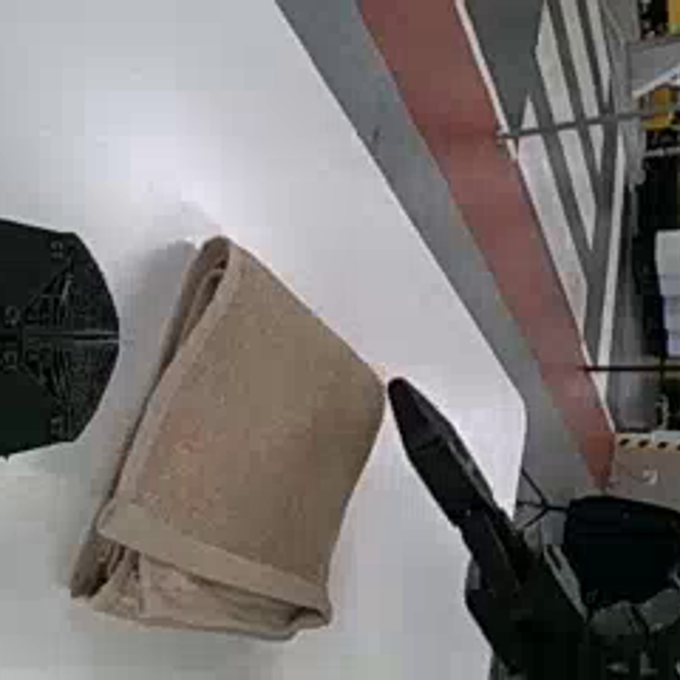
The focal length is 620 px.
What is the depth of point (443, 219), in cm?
271.1
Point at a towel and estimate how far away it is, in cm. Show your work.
Location: (253, 426)
Edge pixels: (189, 627), (310, 309)
Apparent span = sqrt((310 - 189)^2 + (627 - 309)^2) = 340 px
Real span: about 19.1 cm
Distance = focal length * real span / apparent span = 620 * 19.1 / 340 = 34.8 cm
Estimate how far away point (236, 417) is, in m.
0.341
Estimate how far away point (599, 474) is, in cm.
557.7
